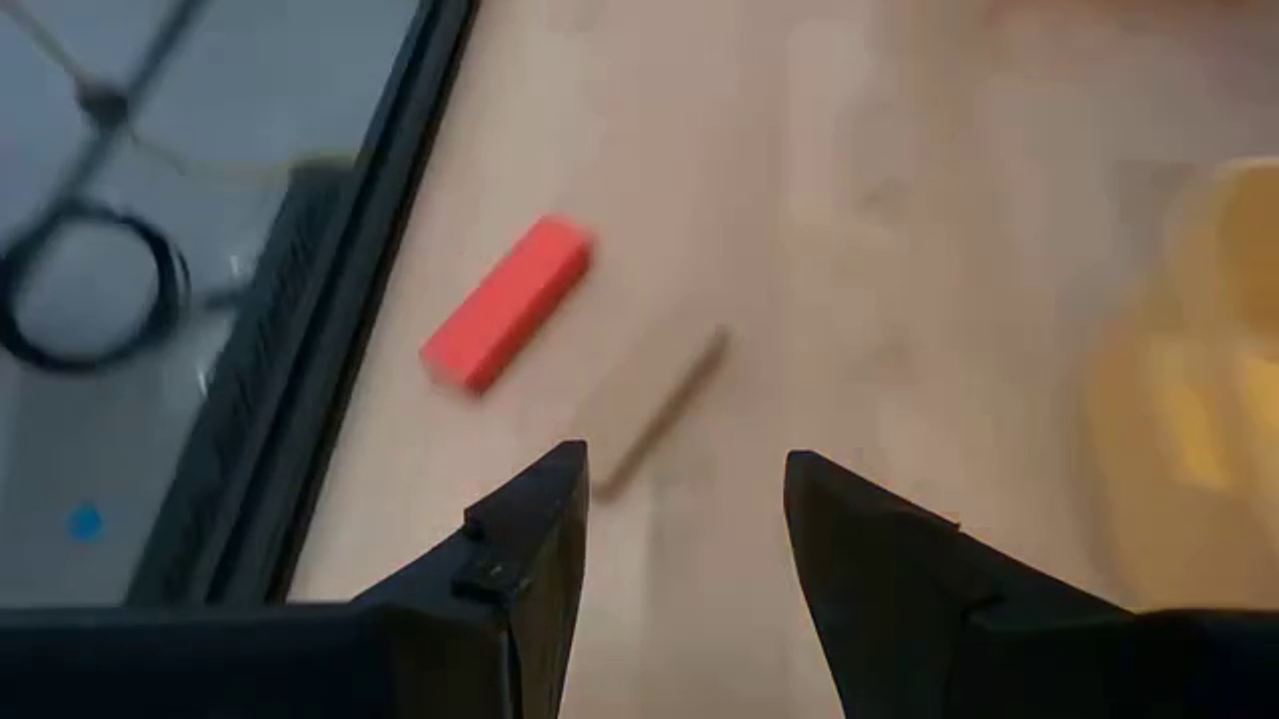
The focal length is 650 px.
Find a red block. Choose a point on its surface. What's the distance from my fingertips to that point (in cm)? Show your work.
Where the fingertips would meet: pixel (705, 479), depth ≈ 11.0 cm
Red block: pixel (506, 302), depth ≈ 23.6 cm
Ahead = object depth - fingertip depth = 23.6 - 11.0 = 12.6 cm
Right of the fingertips ≈ -6.1 cm
Down from the fingertips ≈ -4.2 cm
Distance = √(ahead² + right² + down²) = √(12.6² + (-6.1)² + (-4.2)²) = 14.6 cm
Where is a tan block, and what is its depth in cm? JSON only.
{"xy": [660, 408], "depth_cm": 23.1}
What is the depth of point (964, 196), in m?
0.279
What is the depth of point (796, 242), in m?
0.267
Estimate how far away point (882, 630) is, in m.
0.075
